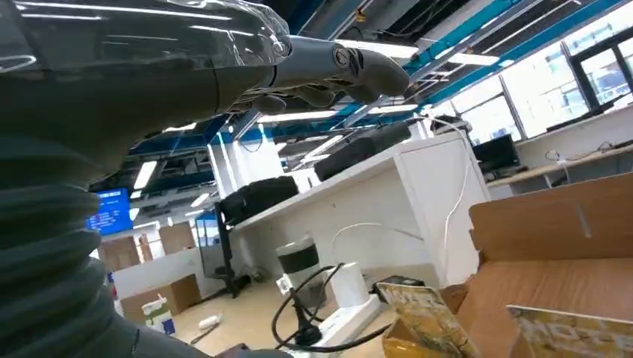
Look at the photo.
Prompt: Judging from the image, how far is pixel column 421, row 293 from pixel column 462, row 343?
Options: 4 centimetres | 1 centimetre | 6 centimetres | 2 centimetres
Response: 4 centimetres

Prompt: How far off is pixel column 289, row 185 from whoever took this picture?
Options: 19 centimetres | 61 centimetres | 109 centimetres | 34 centimetres
Response: 109 centimetres

Prompt: What is the true 3D distance from pixel column 423, row 293 to pixel column 348, row 235?
Options: 150 centimetres | 70 centimetres
Response: 70 centimetres

Prompt: Compare the depth of pixel column 348, row 235 and pixel column 376, row 301; which is closer to the camera?
Options: pixel column 376, row 301 | pixel column 348, row 235
Response: pixel column 376, row 301

